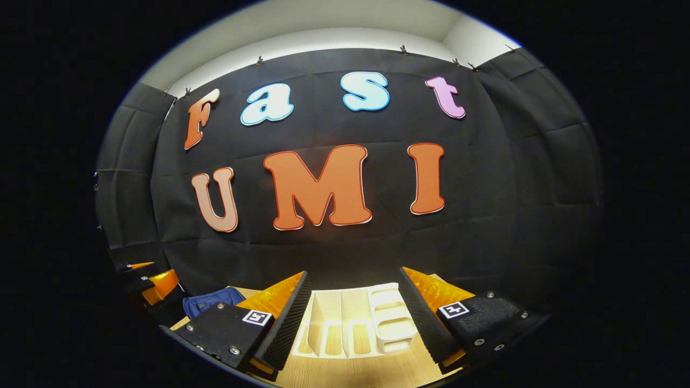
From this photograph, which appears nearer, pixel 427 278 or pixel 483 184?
pixel 427 278

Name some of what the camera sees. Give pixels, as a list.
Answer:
- schoolbag (211, 299)

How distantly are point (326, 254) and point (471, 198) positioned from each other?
742 millimetres

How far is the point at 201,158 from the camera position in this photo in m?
0.680

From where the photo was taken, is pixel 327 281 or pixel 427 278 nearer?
pixel 427 278

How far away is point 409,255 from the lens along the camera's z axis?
705 millimetres

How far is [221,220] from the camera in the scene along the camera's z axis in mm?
701

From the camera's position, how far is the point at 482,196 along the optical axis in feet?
2.287

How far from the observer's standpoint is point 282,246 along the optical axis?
2.278 ft

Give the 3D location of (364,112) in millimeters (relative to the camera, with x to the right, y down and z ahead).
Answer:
(85, -421, 683)

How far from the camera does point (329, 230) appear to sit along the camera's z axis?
687 millimetres

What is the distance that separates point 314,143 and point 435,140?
54.1cm

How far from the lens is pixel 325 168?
2.247 ft

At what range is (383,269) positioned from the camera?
69.6 centimetres

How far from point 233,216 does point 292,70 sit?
902mm

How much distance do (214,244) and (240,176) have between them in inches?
17.19

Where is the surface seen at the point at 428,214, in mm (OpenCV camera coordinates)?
(363, 79, 702)

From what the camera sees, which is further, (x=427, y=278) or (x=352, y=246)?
(x=352, y=246)
